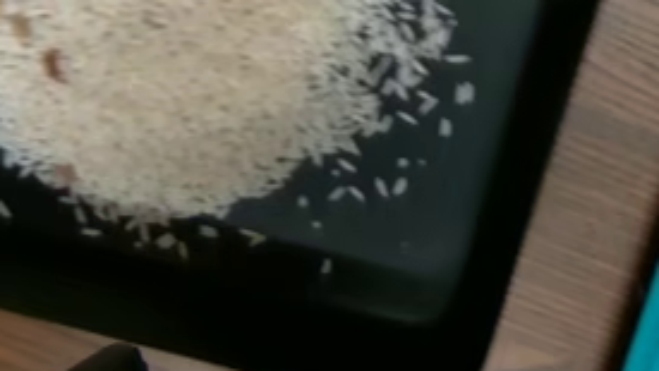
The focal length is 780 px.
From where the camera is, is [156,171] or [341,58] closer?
[341,58]

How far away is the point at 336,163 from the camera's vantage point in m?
0.270

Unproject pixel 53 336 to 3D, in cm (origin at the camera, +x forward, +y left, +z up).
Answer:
(31.2, 10.1, -5.5)

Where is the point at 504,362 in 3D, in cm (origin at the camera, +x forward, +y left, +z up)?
(28.8, -6.5, -6.5)

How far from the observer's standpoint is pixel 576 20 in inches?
9.11

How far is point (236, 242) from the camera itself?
285mm

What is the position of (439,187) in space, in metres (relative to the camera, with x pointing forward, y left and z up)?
(0.268, -0.038, -0.001)

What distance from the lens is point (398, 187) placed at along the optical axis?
270 mm

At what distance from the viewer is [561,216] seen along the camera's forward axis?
0.877 feet

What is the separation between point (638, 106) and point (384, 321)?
4.63 inches

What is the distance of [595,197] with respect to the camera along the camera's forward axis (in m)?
0.263

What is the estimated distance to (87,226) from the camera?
0.291 meters

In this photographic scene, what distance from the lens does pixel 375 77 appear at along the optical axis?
0.258 meters

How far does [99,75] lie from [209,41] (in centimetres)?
4.0

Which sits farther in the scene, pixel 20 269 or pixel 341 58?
pixel 20 269

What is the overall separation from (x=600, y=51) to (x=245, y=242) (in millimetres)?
140

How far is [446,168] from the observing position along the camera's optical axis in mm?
265

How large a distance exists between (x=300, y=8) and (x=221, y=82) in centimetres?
3.7

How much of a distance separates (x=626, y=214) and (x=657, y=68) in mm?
53

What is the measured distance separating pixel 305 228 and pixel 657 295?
0.124 m
